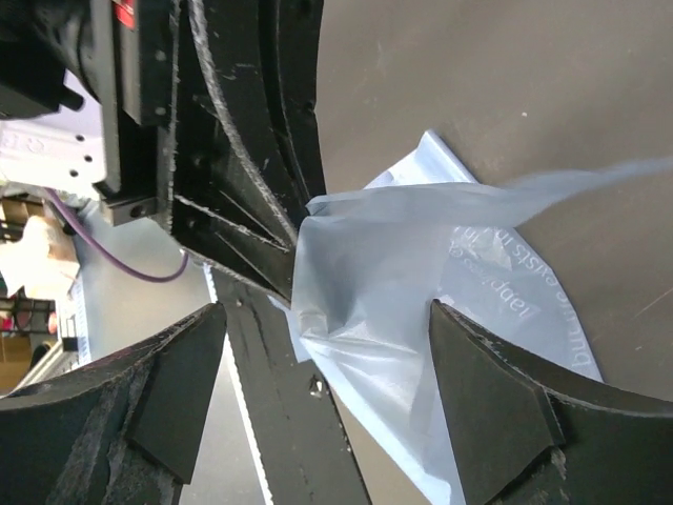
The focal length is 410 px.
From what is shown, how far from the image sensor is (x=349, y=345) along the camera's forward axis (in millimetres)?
153

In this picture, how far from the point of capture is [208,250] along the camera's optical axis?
168 mm

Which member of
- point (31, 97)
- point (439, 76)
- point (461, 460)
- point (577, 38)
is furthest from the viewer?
point (439, 76)

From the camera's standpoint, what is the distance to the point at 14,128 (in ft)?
1.196

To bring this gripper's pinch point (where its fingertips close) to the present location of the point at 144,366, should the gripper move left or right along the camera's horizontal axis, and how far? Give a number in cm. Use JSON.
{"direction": "left", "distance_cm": 3.8}

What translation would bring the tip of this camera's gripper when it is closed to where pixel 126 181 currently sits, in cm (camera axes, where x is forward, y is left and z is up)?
(0.6, 7.6, 4.8)

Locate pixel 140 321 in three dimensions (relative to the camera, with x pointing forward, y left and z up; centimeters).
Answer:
(64.3, 30.7, -10.3)

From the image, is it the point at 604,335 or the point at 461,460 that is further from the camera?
the point at 604,335

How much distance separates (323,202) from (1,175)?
1.237 ft

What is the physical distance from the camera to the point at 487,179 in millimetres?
349

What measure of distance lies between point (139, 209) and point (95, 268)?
0.711 m

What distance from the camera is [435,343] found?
0.140 meters

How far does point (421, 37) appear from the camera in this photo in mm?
411

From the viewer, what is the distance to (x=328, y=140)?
46.5 cm

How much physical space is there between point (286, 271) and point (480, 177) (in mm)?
256

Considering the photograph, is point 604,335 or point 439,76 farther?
point 439,76

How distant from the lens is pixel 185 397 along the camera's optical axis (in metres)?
0.108

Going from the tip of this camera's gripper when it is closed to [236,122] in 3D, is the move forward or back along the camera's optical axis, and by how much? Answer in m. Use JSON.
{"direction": "back", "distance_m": 0.023}

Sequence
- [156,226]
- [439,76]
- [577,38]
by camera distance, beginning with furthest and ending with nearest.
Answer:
[156,226], [439,76], [577,38]

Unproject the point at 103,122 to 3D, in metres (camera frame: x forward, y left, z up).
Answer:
(0.142, 0.081, 0.046)

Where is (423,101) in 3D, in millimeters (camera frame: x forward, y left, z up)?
(398, -84, 150)

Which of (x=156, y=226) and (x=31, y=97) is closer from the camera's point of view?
(x=31, y=97)

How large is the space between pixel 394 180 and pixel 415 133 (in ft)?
0.163

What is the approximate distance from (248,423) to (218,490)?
0.312 ft

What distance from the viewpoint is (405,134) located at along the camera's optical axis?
0.405 metres

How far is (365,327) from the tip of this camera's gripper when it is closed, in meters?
0.016

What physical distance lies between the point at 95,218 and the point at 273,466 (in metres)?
0.624
